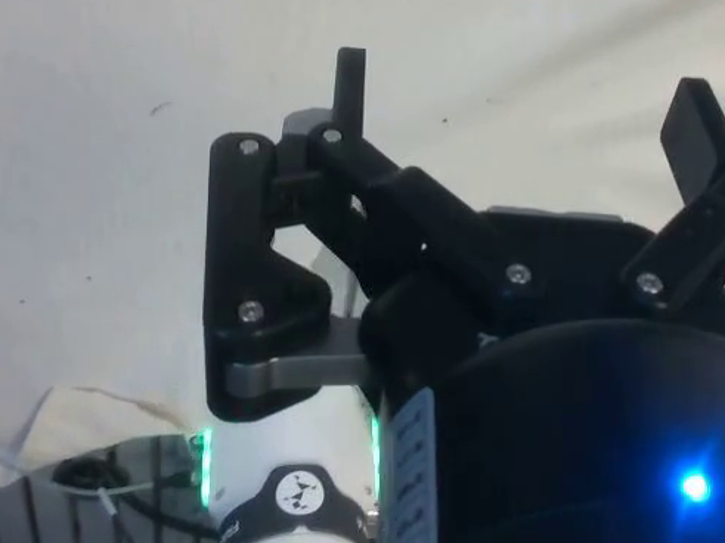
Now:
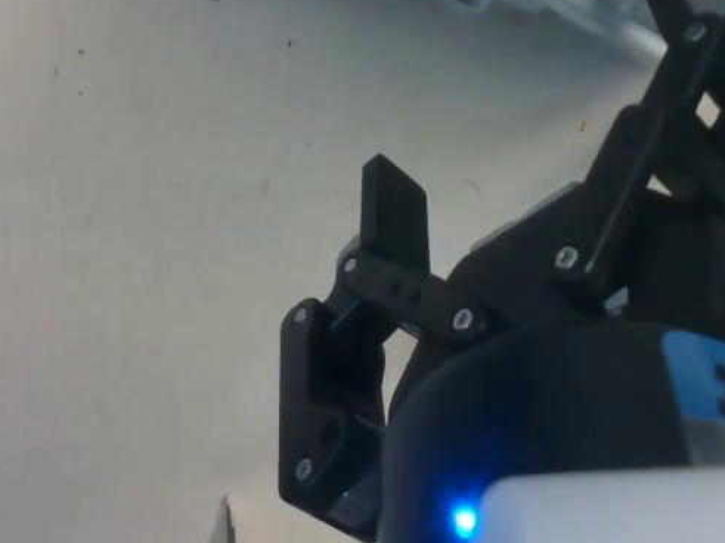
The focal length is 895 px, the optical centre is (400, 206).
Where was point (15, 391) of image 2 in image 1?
[198, 51]
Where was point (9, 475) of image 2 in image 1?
[184, 123]
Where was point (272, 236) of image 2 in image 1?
out of view
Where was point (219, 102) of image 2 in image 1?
out of view
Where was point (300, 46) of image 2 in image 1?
out of view
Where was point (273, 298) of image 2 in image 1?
out of view
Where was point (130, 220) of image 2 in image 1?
out of view
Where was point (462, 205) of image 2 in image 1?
out of view
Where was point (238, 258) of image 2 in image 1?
out of view
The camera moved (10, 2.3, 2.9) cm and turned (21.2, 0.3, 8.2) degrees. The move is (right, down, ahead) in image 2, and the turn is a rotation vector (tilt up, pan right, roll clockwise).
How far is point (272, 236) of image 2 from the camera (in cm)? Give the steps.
Match in image 1: out of view, so can't triangulate
Depth by eye ≈ 54.3 cm
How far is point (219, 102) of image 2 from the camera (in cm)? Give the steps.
Match in image 1: out of view, so can't triangulate
Depth by eye ≈ 51.3 cm
